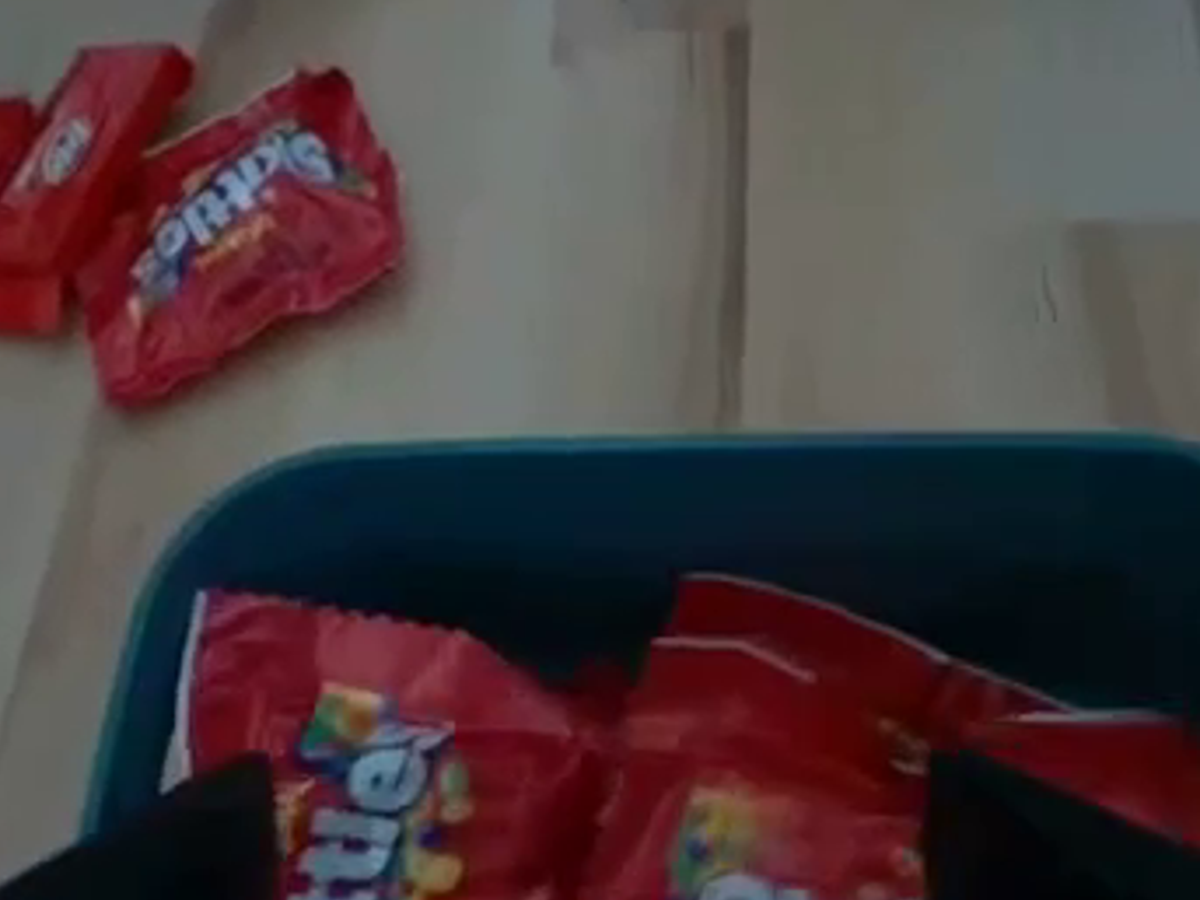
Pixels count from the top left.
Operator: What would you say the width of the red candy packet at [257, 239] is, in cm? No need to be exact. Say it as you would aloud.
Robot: seven centimetres
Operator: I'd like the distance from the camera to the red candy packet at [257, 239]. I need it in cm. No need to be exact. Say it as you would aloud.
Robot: twenty-four centimetres
